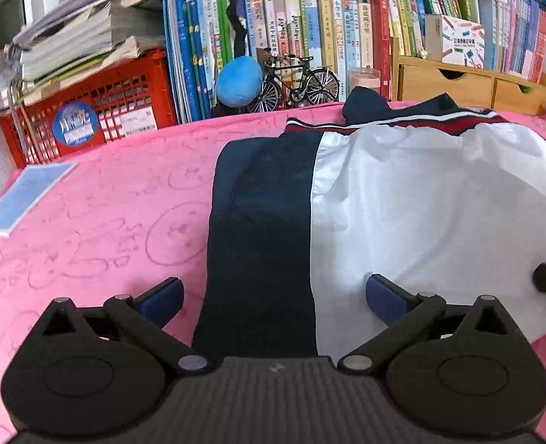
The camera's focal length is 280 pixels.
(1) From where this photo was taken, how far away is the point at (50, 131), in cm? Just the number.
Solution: 35.4
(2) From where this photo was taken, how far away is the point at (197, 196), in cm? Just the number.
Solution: 24.8
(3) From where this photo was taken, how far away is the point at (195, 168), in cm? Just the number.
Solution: 29.1
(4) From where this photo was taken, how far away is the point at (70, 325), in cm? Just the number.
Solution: 7.0
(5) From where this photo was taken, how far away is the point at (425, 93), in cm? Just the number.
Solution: 40.2
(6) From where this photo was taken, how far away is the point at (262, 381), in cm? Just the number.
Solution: 5.5
